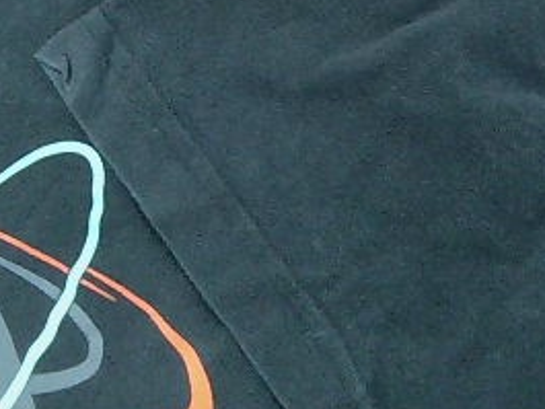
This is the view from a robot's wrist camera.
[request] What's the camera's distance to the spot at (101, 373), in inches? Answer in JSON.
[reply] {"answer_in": 11.3}
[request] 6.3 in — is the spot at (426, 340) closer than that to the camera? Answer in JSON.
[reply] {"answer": false}
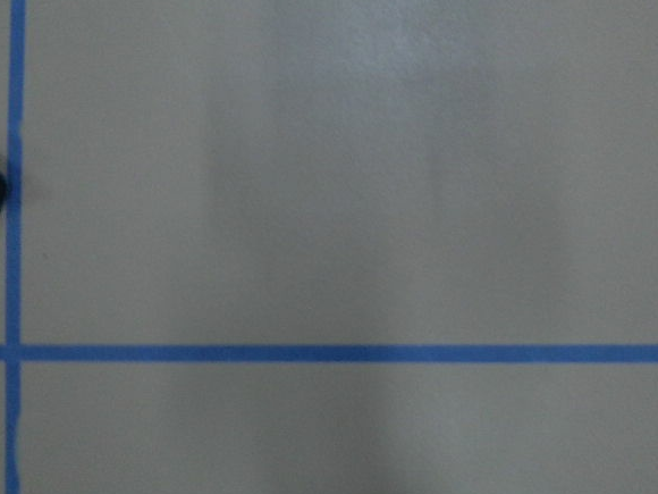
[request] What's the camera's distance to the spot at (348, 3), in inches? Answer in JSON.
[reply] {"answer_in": 12.1}
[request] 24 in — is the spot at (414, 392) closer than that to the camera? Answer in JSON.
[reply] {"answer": true}
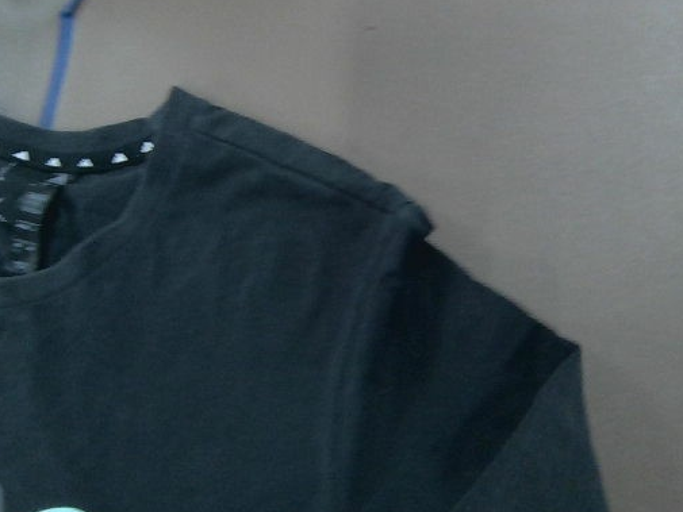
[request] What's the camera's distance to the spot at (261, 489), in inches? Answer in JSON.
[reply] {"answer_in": 9.9}
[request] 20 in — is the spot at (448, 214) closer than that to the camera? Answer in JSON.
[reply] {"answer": true}
